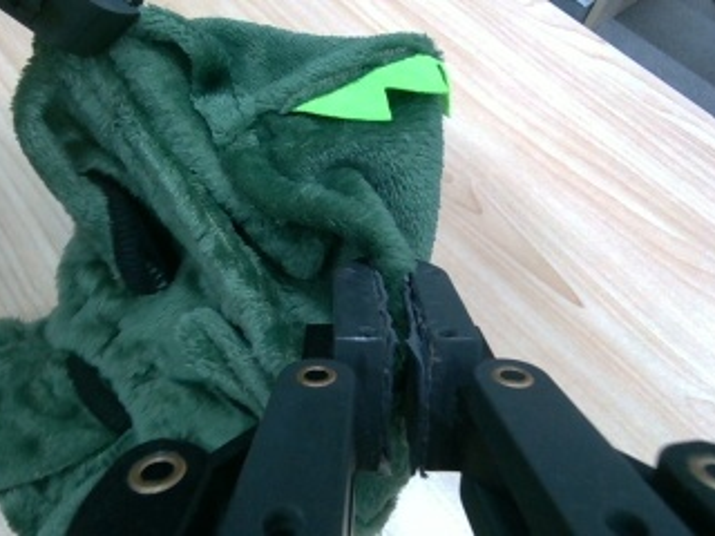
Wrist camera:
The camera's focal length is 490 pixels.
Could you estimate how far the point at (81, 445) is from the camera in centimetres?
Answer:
16.8
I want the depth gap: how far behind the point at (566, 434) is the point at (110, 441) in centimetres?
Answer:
11.2
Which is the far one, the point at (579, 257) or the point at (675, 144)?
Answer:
point at (675, 144)
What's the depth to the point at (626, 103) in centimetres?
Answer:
32.5
